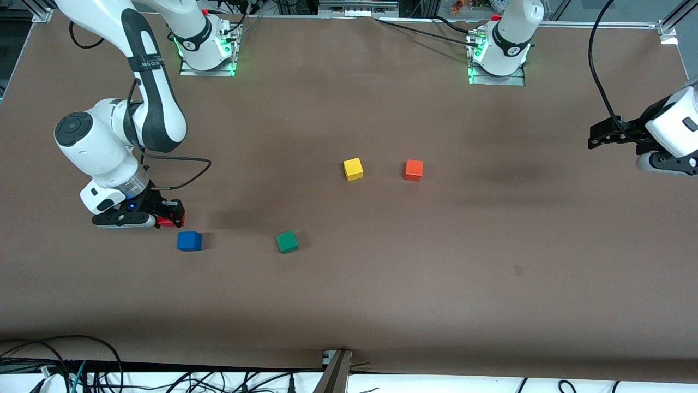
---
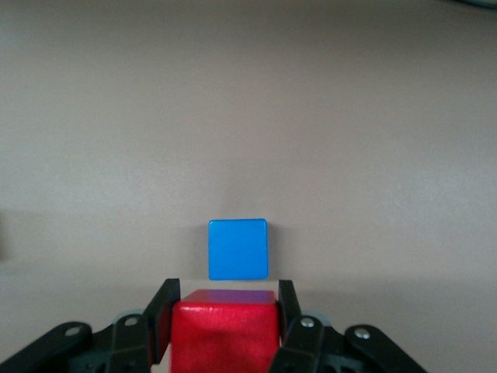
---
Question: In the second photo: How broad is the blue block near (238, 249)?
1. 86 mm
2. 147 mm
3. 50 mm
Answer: 3. 50 mm

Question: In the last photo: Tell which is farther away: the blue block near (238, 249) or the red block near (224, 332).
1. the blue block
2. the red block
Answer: 1. the blue block

